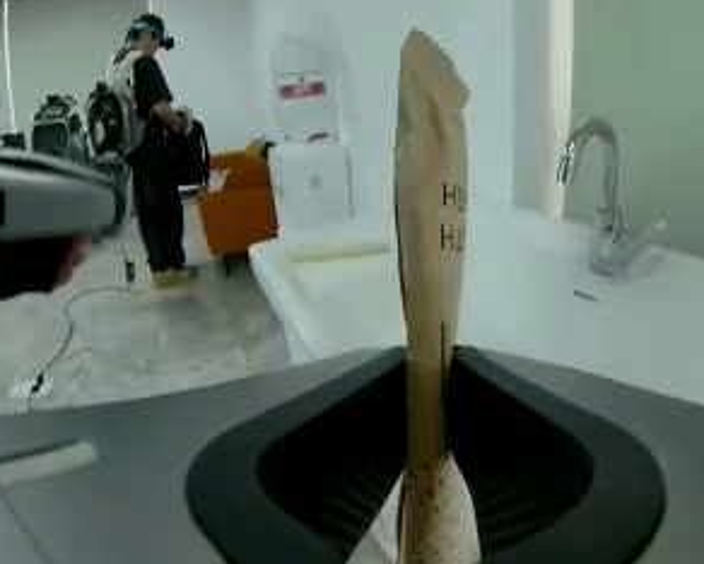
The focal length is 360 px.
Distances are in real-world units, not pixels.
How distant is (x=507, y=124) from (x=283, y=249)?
0.525m

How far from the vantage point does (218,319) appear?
78.02 inches

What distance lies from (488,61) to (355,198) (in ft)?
3.195

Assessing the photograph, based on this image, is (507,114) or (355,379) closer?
(355,379)

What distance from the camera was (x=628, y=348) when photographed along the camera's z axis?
1.459 feet

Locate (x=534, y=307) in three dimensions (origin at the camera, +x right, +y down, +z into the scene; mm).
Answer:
(301, 55, 578)

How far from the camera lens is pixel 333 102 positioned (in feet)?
4.699

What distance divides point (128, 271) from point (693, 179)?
9.448 ft

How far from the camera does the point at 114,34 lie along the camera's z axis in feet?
10.122

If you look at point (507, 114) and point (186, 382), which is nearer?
point (507, 114)

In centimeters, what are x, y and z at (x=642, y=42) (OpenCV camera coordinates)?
(52.6, -42.0, 43.1)

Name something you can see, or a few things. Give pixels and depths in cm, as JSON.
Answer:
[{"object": "packet", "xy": [430, 268], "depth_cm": 10.3}]

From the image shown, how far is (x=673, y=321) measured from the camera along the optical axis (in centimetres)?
39.6

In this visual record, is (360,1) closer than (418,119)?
No

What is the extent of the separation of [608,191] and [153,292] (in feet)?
7.984

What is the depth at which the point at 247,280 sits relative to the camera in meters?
2.313

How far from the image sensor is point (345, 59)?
126.5 cm

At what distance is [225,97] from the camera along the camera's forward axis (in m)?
3.707
